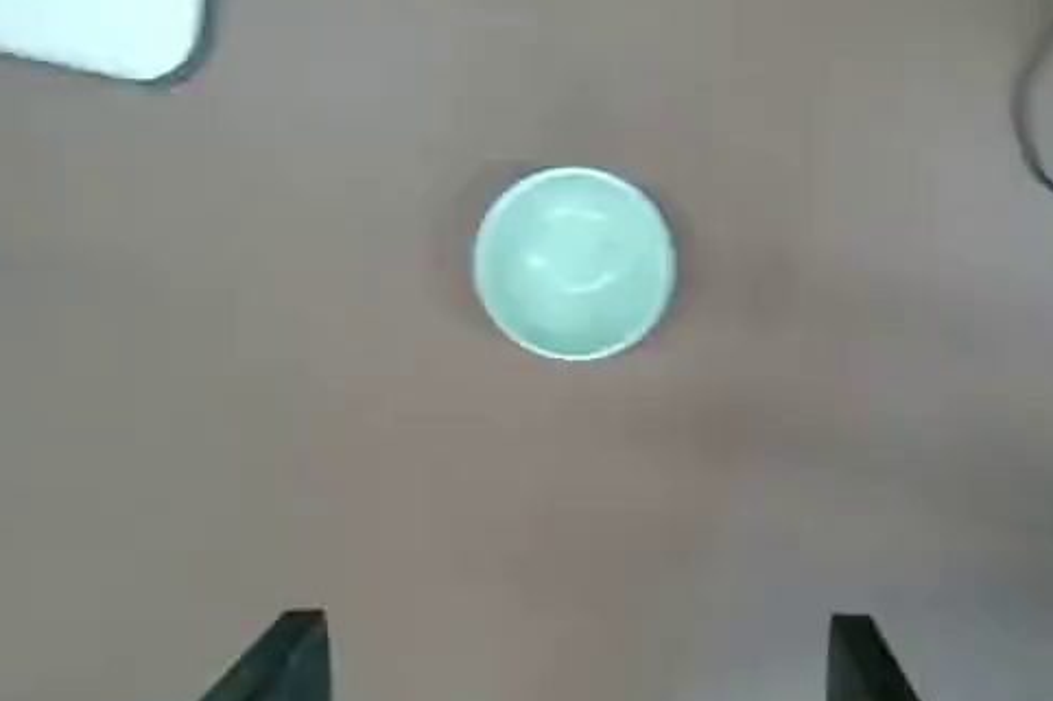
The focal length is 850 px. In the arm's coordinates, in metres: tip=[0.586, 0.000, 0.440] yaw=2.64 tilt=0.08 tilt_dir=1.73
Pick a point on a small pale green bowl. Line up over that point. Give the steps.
Small pale green bowl: at (573, 243)
Spot straight below the gripper: (595, 309)
Offset right in the picture: about -0.015 m
Offset up in the picture: about 0.043 m
Picture right, in the arm's axes = (cos(yaw), sin(yaw)) = (cos(2.64), sin(2.64)) = (-0.877, 0.481)
Picture up, in the arm's axes = (-sin(yaw), cos(yaw)) = (-0.481, -0.877)
Move = offset right * picture right + offset up * picture up = -0.015 * (-0.877, 0.481) + 0.043 * (-0.481, -0.877) = (-0.008, -0.045) m
New position = tip + move = (0.586, 0.000) + (-0.008, -0.045) = (0.578, -0.045) m
Distance to move = sqrt((-0.008)^2 + (-0.045)^2) = 0.046 m
Lined up before the move (within 0.02 m)? 0.046 >= 0.02, so no
